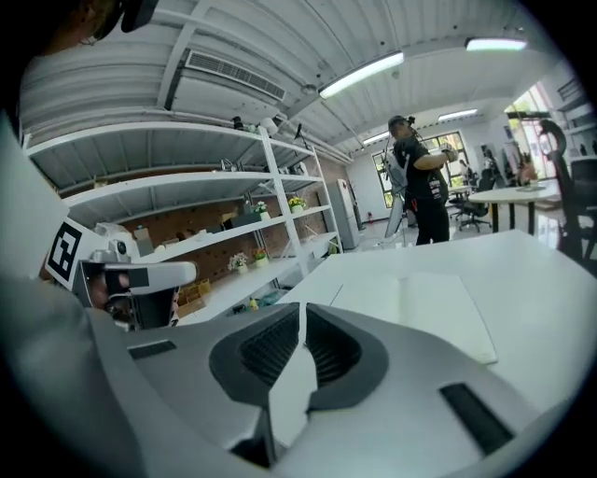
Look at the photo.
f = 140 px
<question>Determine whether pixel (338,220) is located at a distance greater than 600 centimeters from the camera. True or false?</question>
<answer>false</answer>
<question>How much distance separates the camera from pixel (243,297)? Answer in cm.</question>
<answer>88.4 centimeters</answer>
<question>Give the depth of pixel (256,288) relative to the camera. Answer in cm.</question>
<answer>96.6 centimeters</answer>
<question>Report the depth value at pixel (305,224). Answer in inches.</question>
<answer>100.9 inches</answer>
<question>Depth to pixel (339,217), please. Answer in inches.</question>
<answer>112.5 inches</answer>
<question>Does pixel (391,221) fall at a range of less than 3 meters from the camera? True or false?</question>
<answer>true</answer>
